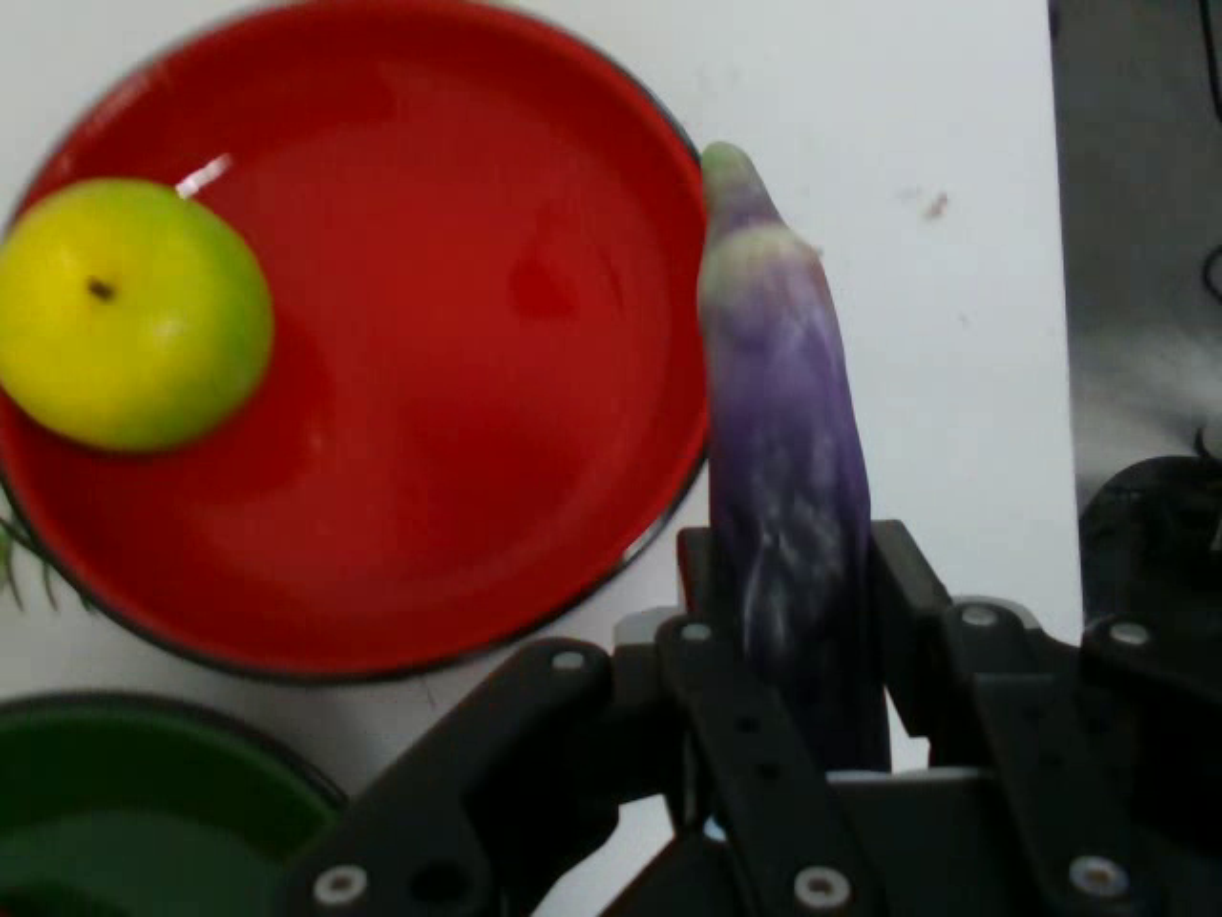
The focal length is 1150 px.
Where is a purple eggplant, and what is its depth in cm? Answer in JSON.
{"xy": [787, 467], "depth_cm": 18.5}
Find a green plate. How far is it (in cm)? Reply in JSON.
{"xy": [146, 807], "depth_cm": 35.5}
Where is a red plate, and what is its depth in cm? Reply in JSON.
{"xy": [464, 201], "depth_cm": 42.1}
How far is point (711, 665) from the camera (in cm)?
13.8
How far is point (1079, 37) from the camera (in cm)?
116.8
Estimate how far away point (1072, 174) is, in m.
1.12
